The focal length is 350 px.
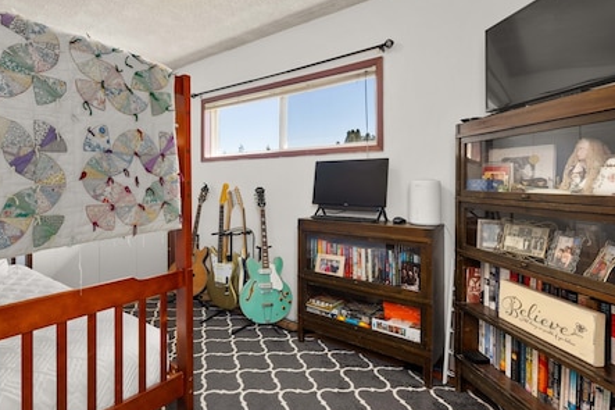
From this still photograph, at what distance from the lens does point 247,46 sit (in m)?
3.17

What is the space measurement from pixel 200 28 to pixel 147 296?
2374 mm

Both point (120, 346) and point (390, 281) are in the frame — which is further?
point (390, 281)

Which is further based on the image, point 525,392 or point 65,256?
point 65,256

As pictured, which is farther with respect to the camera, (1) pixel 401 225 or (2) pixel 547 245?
(1) pixel 401 225

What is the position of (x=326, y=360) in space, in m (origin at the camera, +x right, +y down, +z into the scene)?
(0.10, 1.03, 2.43)

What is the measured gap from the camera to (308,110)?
9.84 feet

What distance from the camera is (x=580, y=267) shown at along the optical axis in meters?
1.61

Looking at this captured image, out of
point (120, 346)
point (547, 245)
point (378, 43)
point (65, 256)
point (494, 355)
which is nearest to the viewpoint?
point (120, 346)

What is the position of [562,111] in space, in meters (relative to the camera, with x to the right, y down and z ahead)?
(0.99, -0.38, 1.54)

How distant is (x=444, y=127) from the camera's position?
2.37 meters

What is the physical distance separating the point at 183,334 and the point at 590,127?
1.80 metres

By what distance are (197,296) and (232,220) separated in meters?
0.82

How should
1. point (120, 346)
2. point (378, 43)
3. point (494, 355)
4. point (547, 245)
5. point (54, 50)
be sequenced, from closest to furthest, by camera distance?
1. point (54, 50)
2. point (120, 346)
3. point (547, 245)
4. point (494, 355)
5. point (378, 43)

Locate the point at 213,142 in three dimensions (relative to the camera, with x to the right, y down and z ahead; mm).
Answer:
(-1033, -673, 3608)

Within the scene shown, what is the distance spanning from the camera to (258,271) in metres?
2.79

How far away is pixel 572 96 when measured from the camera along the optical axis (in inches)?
59.0

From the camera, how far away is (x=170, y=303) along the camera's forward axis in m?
3.26

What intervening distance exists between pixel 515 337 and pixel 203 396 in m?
1.60

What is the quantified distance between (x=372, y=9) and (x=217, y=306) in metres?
2.76

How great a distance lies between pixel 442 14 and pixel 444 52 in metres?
0.24

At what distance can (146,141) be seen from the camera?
46.5 inches

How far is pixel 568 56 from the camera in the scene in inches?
66.7
